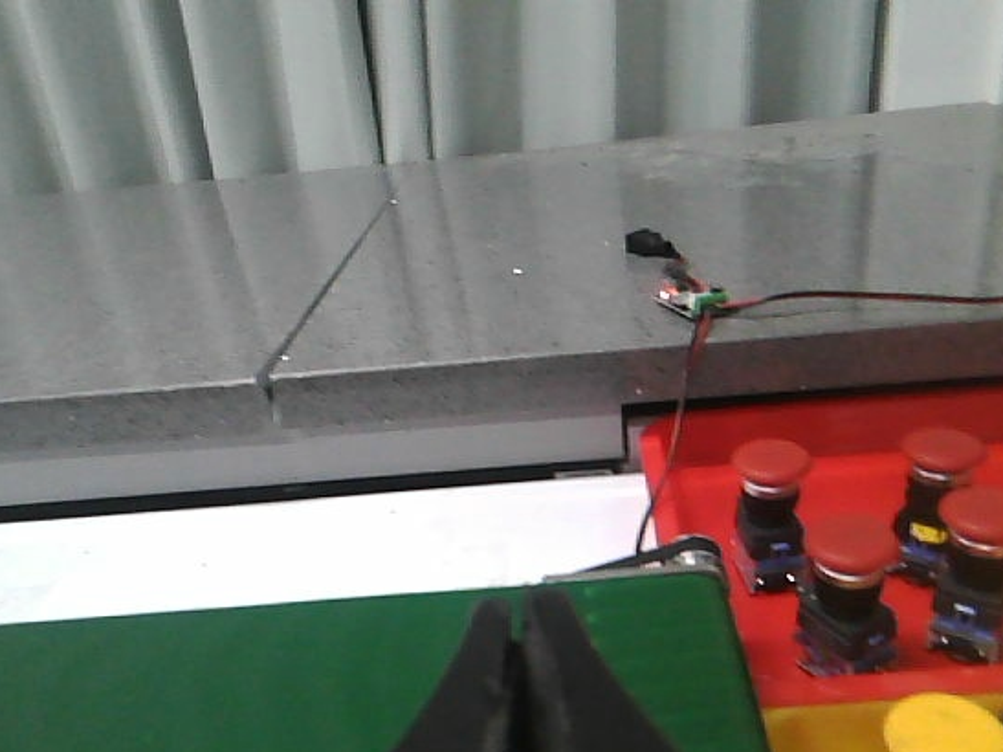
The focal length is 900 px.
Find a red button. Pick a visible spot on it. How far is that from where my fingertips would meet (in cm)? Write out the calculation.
Where the fingertips would meet: at (535, 667), depth: about 11.7 cm
Red button: at (771, 463), depth: about 44.4 cm
Ahead = object depth - fingertip depth = 44.4 - 11.7 = 32.7 cm
Right of the fingertips: about 12.4 cm
Down from the fingertips: about -1.0 cm
Straight-line distance = sqrt(ahead^2 + right^2 + down^2) = sqrt(32.7^2 + 12.4^2 + (-1.0)^2) = 35.0 cm
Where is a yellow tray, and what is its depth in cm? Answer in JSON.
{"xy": [829, 751], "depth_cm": 36.9}
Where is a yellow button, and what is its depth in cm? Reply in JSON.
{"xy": [950, 743], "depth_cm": 28.8}
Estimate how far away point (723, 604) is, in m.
0.371
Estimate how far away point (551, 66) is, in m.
1.113
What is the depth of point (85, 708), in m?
0.358
